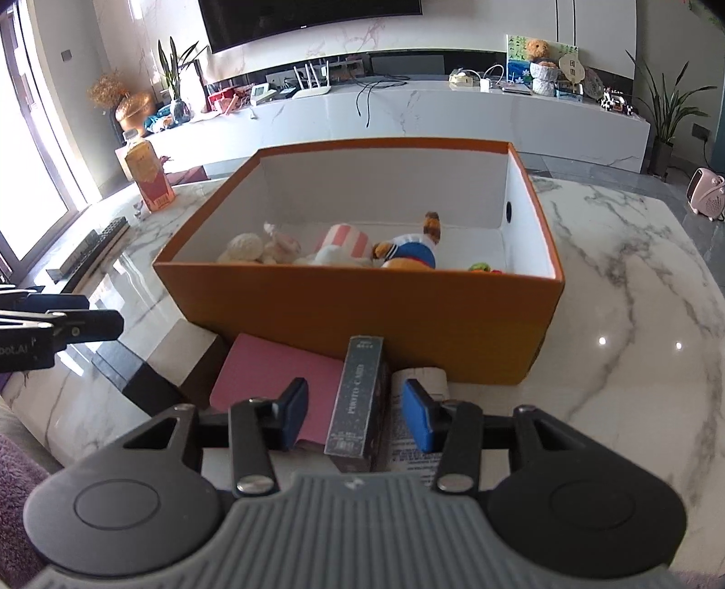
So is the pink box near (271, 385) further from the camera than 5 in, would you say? Yep.
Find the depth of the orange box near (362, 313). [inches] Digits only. 8.9
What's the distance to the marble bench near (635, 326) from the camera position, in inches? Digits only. 10.6
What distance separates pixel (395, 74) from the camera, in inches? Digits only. 64.1
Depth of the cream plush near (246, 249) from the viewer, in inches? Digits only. 11.1
